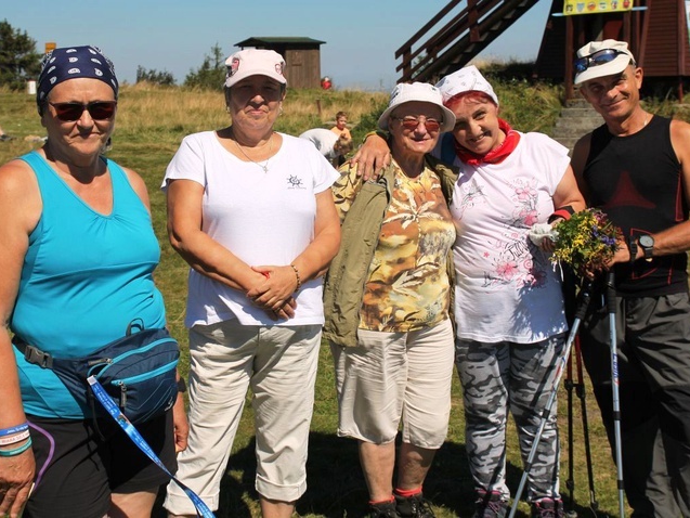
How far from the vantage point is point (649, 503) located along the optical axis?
3876 mm

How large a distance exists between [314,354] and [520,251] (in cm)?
112

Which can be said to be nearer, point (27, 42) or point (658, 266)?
point (658, 266)

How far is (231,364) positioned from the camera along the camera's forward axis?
354 cm

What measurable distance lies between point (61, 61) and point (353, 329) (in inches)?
72.1

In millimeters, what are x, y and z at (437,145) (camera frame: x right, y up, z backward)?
(484, 595, -4225)

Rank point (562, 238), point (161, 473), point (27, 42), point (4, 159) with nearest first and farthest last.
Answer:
point (161, 473) < point (562, 238) < point (4, 159) < point (27, 42)

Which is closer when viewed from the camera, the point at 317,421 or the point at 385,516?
the point at 385,516

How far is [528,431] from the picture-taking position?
4.14 meters

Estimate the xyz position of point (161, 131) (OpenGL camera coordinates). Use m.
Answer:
(-5.11, 3.55, -22.47)

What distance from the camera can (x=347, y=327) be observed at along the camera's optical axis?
12.7 ft

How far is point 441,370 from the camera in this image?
4.16 meters

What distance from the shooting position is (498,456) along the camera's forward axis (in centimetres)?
419

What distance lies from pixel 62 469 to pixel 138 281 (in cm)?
68

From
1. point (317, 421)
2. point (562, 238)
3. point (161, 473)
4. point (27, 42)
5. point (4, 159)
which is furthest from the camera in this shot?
point (27, 42)

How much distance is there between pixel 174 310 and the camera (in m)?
8.11

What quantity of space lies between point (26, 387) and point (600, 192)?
2.67 m

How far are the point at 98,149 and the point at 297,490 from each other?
6.15 feet

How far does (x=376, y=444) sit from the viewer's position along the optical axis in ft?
13.6

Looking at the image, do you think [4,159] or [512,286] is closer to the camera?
[512,286]

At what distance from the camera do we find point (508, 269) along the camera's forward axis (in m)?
3.93

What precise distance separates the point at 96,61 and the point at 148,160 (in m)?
14.8

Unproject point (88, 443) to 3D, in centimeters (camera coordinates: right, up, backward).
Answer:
(-88, -63, -276)
